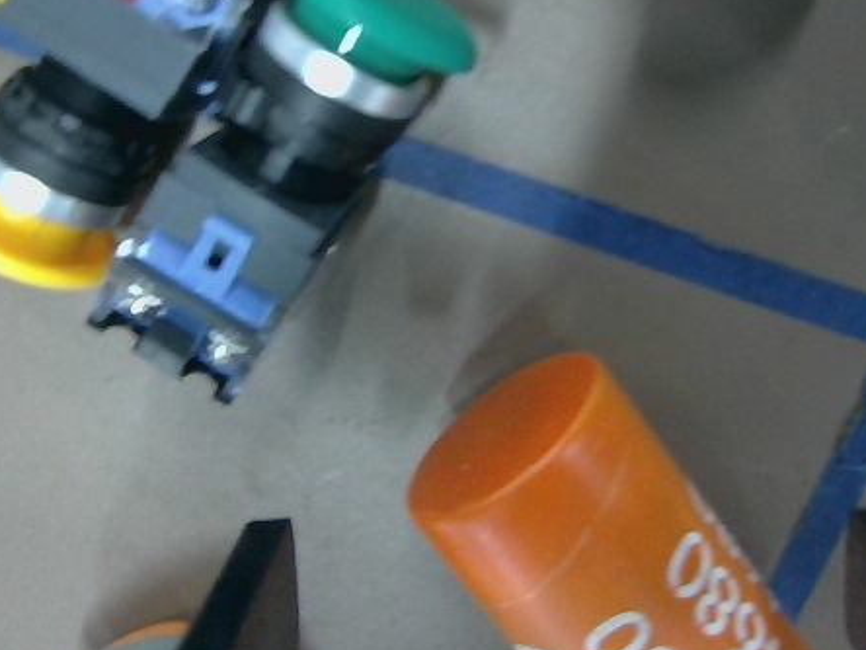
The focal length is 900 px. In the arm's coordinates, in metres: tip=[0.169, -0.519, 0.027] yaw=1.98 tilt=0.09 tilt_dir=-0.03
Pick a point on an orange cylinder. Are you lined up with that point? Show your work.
Orange cylinder: pixel (554, 500)
Going straight down, the gripper lands at: (563, 535)
Gap right in the picture ≈ -0.001 m
Gap up in the picture ≈ 0.008 m
Picture right, in the arm's axes = (cos(yaw), sin(yaw)) = (cos(1.98), sin(1.98)) = (-0.398, 0.917)
Picture up, in the arm's axes = (-sin(yaw), cos(yaw)) = (-0.917, -0.398)
Move = gap right · picture right + gap up · picture up = -0.001 · (-0.398, 0.917) + 0.008 · (-0.917, -0.398) = (-0.007, -0.004) m
Goal = tip + move = (0.169, -0.519) + (-0.007, -0.004) = (0.162, -0.523) m
Distance to move = √((-0.007)² + (-0.004)²) = 0.008 m
Lined up (within 0.02 m)? 0.008 < 0.02, so yes
